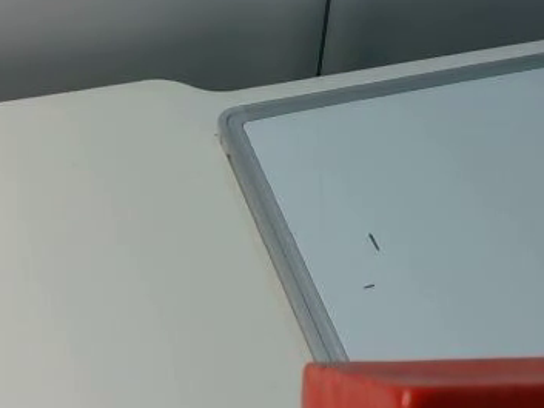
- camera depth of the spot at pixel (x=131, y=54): 79 cm
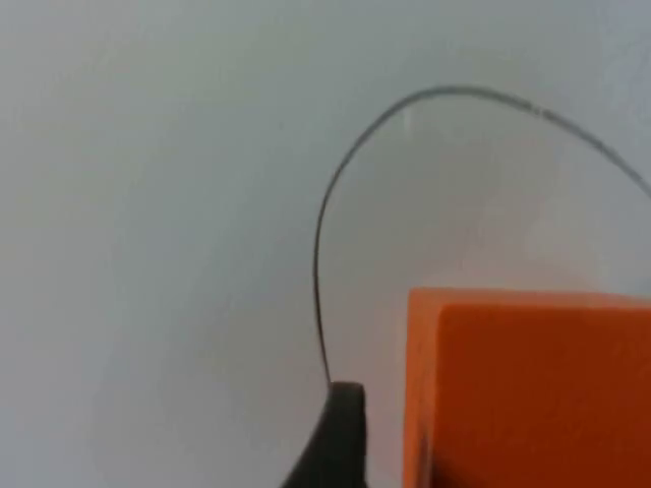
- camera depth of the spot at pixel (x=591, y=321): 10 cm
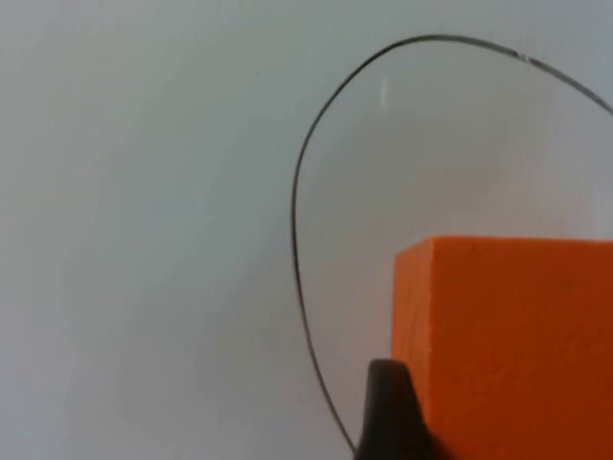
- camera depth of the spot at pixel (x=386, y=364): 11 cm
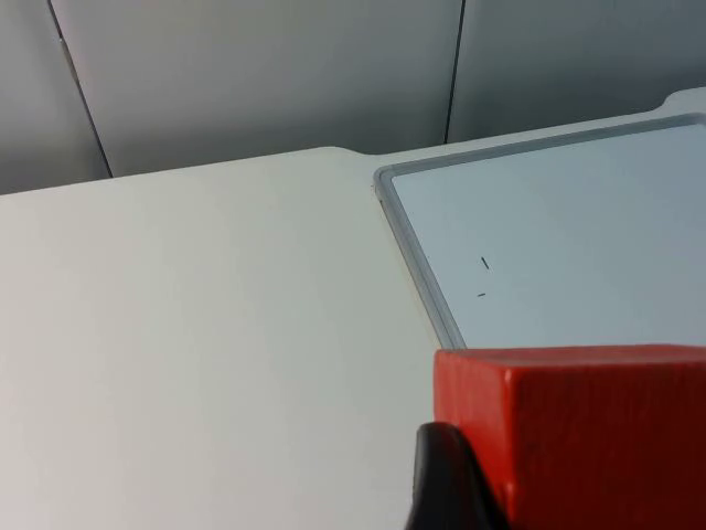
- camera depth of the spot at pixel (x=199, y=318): 60 cm
